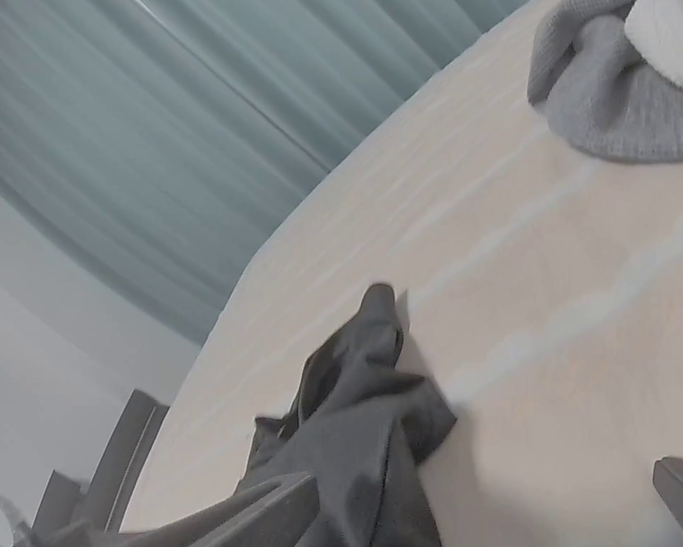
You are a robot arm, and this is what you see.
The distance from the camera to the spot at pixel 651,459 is 6.2 centimeters.
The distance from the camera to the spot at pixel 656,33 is 10.2 centimeters.
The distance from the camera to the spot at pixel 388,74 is 123.8 centimeters.
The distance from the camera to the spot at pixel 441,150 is 36.5 centimeters.
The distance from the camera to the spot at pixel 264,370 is 39.0 centimeters.
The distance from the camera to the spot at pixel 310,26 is 121.0 centimeters.
